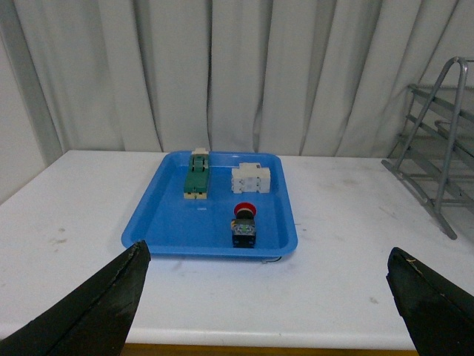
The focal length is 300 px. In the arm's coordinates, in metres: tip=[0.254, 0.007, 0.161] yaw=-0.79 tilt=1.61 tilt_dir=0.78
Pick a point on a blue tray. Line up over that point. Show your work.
Blue tray: pixel (166, 215)
Where the gripper would land: below the picture
Error right in the picture ≈ -0.127 m
Error up in the picture ≈ 0.358 m
Picture right, in the arm's axes = (cos(yaw), sin(yaw)) = (cos(-0.79), sin(-0.79)) = (0.704, -0.710)
Picture up, in the arm's axes = (-sin(yaw), cos(yaw)) = (0.710, 0.704)
Move = error right · picture right + error up · picture up = -0.127 · (0.704, -0.710) + 0.358 · (0.710, 0.704) = (0.165, 0.342) m
Target = tip + move = (0.254, 0.007) + (0.165, 0.342) = (0.419, 0.349) m
Distance to move = √(0.165² + 0.342²) = 0.380 m
Lined up before moving (within 0.02 m)? 0.380 ≥ 0.02, so no
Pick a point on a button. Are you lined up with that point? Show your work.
Button: pixel (244, 223)
Where the gripper would land: below the picture
Error right in the picture ≈ 0.009 m
Error up in the picture ≈ 0.297 m
Picture right, in the arm's axes = (cos(yaw), sin(yaw)) = (cos(-0.79), sin(-0.79)) = (0.704, -0.710)
Picture up, in the arm's axes = (-sin(yaw), cos(yaw)) = (0.710, 0.704)
Move = error right · picture right + error up · picture up = 0.009 · (0.704, -0.710) + 0.297 · (0.710, 0.704) = (0.217, 0.203) m
Target = tip + move = (0.254, 0.007) + (0.217, 0.203) = (0.471, 0.210) m
Distance to move = √(0.217² + 0.203²) = 0.297 m
Lined up (within 0.02 m)? 0.297 ≥ 0.02, so no
